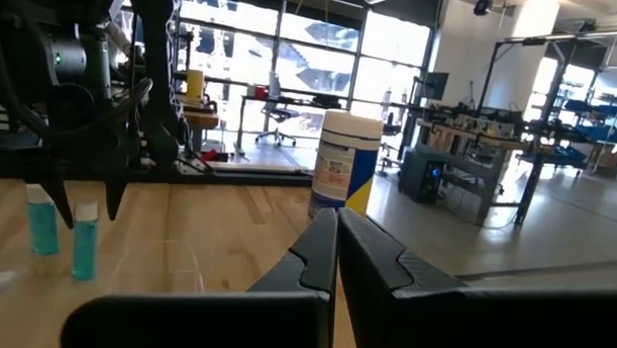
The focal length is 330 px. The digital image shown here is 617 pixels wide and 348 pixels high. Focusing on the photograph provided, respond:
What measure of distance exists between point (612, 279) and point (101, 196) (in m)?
3.175

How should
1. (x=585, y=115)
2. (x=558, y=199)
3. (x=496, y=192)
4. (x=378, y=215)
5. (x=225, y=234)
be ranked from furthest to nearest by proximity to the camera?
(x=585, y=115)
(x=558, y=199)
(x=496, y=192)
(x=378, y=215)
(x=225, y=234)

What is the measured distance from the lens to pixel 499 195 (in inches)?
129.59

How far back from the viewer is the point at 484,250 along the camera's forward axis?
98.67 inches

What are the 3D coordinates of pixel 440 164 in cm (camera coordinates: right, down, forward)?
(135.4, -9.9, 335.2)

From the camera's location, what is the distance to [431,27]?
4.737 metres

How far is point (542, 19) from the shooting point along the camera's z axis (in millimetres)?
4645

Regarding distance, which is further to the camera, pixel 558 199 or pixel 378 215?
pixel 558 199

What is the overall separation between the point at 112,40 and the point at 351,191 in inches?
14.91

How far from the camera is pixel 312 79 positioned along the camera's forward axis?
4.607 m

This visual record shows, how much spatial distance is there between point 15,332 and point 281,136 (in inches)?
164.71

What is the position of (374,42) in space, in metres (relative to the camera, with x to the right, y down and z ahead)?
(0.940, -1.874, 4.669)

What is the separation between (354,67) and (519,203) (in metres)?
2.744

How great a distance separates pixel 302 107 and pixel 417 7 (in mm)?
2259

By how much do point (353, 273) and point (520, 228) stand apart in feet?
11.776

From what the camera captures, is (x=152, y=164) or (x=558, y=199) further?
(x=558, y=199)

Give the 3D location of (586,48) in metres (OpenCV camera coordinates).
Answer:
(3.989, -1.803, 4.618)

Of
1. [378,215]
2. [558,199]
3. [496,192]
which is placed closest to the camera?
[378,215]

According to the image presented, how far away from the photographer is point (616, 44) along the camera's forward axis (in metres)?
4.495

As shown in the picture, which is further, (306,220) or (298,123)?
(298,123)

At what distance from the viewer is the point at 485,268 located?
2229 millimetres

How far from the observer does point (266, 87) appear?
429.7 centimetres

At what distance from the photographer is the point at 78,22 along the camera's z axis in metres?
0.281
